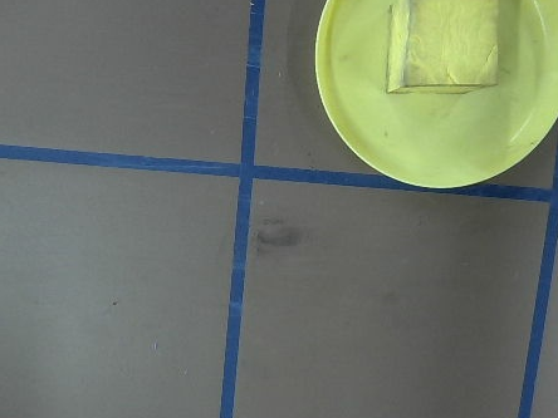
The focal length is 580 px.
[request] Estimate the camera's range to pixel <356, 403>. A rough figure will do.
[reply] 0.45 m
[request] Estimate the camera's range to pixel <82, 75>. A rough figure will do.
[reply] 0.42 m
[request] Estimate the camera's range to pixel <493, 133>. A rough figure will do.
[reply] 0.43 m
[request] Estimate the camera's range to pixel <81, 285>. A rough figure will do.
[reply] 0.44 m
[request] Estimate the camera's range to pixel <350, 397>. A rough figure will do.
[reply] 0.45 m
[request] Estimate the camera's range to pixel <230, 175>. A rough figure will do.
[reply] 0.43 m
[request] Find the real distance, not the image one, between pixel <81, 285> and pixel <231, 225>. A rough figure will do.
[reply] 0.12 m
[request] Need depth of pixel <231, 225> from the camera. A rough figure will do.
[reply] 0.44 m
